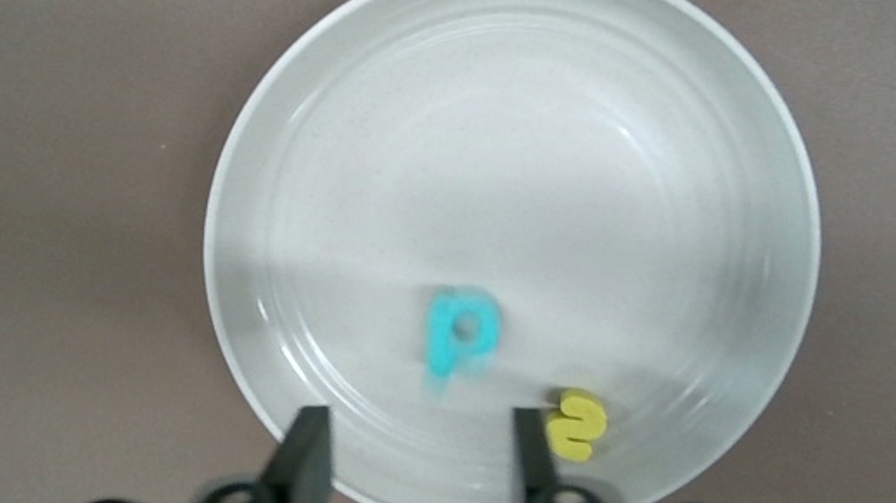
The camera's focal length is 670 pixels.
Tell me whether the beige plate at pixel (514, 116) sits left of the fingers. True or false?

false

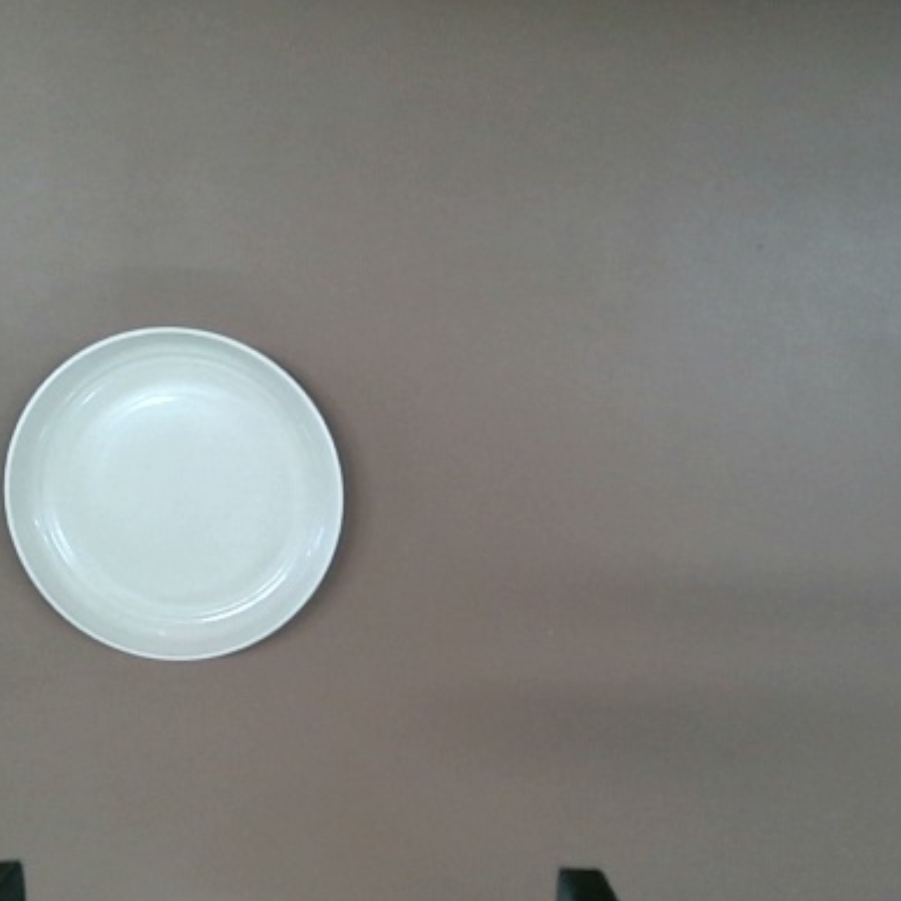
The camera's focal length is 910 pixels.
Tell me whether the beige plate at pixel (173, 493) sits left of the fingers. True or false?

true

